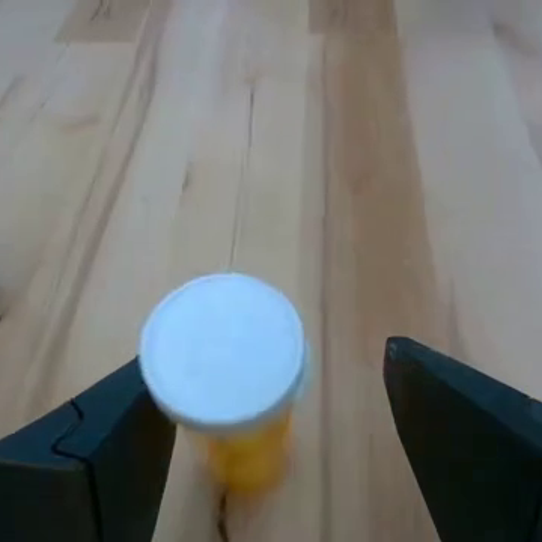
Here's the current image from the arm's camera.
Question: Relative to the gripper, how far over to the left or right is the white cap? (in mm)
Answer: left: 12 millimetres

